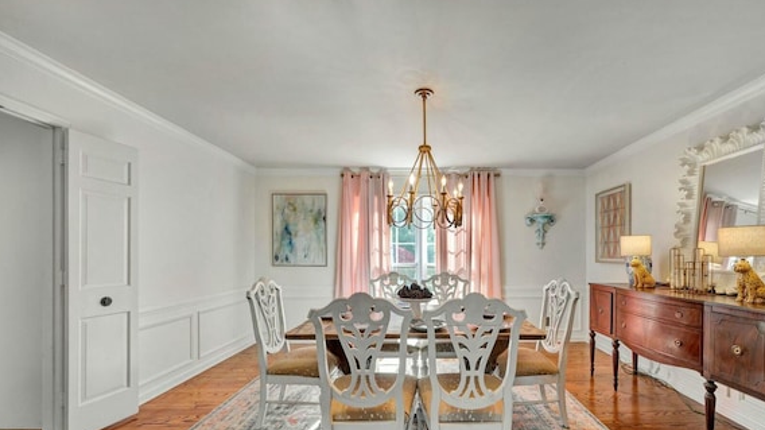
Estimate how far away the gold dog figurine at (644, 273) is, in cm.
340.8
